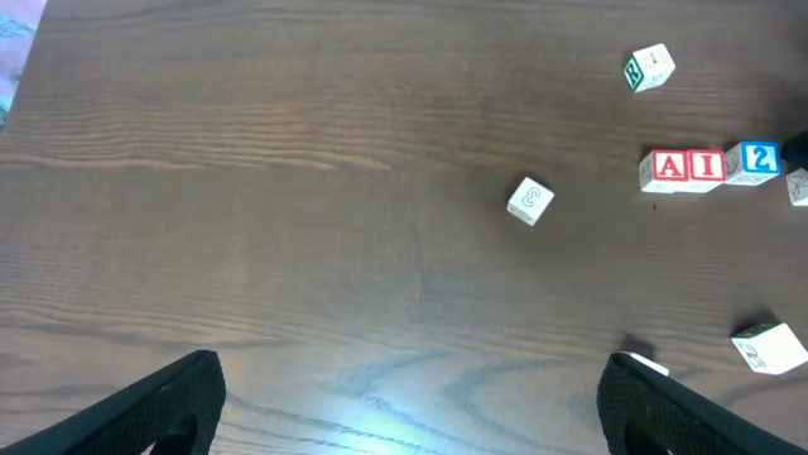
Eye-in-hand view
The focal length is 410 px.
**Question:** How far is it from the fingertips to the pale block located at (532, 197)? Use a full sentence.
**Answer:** The Euclidean distance from the gripper fingertips to the pale block located at (532, 197) is 307 mm.

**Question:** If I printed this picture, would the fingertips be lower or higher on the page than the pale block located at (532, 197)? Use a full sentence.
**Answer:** The fingertips are lower in the picture.

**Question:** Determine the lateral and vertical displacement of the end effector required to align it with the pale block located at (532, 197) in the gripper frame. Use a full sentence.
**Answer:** The sideways and vertical offset from the gripper's axis to the pale block located at (532, 197) is 114 mm to the right and 68 mm down.

